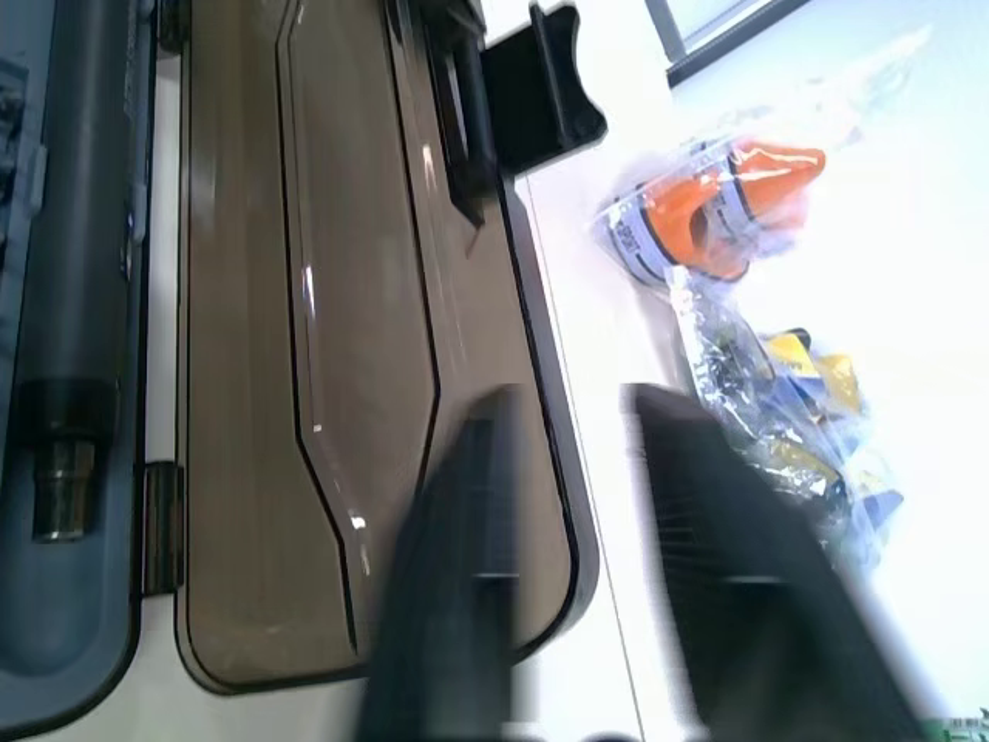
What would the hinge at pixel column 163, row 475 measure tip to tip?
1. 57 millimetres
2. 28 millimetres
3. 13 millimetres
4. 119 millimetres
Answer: 2.
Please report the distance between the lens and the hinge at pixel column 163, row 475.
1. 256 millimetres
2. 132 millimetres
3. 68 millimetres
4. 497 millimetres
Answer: 2.
